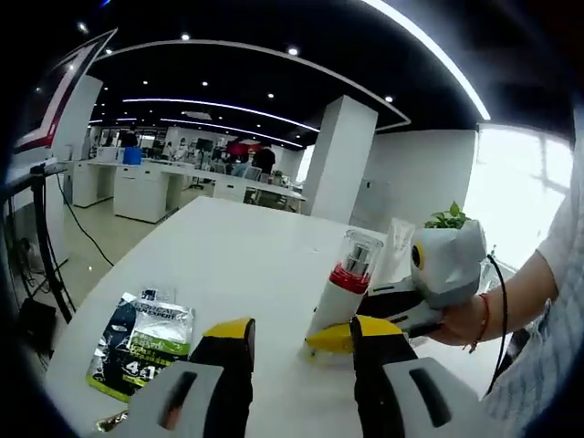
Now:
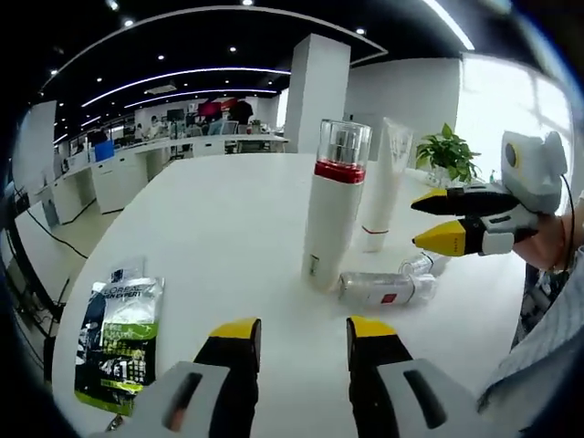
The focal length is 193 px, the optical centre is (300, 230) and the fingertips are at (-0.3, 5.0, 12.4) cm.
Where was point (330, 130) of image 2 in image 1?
[349, 242]
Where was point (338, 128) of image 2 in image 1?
[356, 243]
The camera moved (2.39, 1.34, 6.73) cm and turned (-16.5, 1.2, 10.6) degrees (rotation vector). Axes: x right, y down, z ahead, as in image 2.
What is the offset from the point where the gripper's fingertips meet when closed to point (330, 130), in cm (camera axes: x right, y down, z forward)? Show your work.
Same point in image 1: (349, 242)
Lens distortion: too large to triangulate
Depth ~ 14.0 cm
Right of the camera ~ 2.5 cm
Down from the camera ~ -8.1 cm
Offset = (right, down, depth) - fingertips = (2.5, -8.1, 14.0) - (-0.3, 5.0, 12.4) = (2.8, -13.1, 1.6) cm
Between the fingers? no
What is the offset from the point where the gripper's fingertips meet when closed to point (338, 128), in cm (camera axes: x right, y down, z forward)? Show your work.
Same point in image 1: (356, 243)
Lens distortion: too large to triangulate
Depth ~ 13.7 cm
Right of the camera ~ 3.1 cm
Down from the camera ~ -8.2 cm
Offset = (right, down, depth) - fingertips = (3.1, -8.2, 13.7) - (-0.3, 5.0, 12.4) = (3.4, -13.2, 1.3) cm
Between the fingers? no
